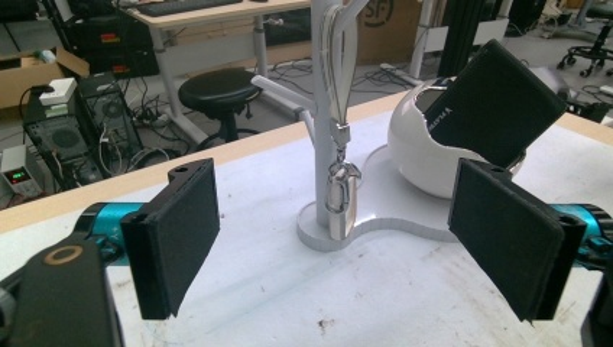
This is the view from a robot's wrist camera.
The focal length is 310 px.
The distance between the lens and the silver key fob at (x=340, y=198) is 27.0 centimeters.
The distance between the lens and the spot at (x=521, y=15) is 341.8 centimeters.
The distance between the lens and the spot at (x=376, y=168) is 38.3 centimeters.
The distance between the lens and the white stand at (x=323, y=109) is 23.6 centimeters.
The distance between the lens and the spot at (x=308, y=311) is 25.2 centimeters.
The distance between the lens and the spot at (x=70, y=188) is 130.3 centimeters.
